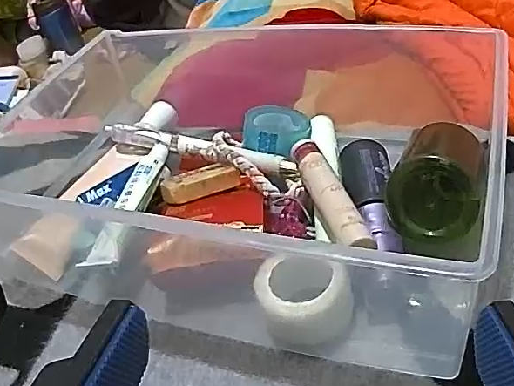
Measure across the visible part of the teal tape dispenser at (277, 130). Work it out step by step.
Actual size ≈ 3.7 cm
Opposite edges: (243, 124), (307, 137)
Size in pixels = √((307 - 243)² + (137 - 124)²) = 65 px
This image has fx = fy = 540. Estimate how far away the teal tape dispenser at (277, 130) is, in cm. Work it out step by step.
Depth = focal length · actual size / size in pixels = 540 · 3.7 / 65 = 30.7 cm
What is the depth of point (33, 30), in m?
1.169
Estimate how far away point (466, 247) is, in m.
0.221
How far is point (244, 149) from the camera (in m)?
0.295
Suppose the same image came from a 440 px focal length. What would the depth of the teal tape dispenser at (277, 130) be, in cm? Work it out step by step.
Depth = focal length · actual size / size in pixels = 440 · 3.7 / 65 = 25.0 cm
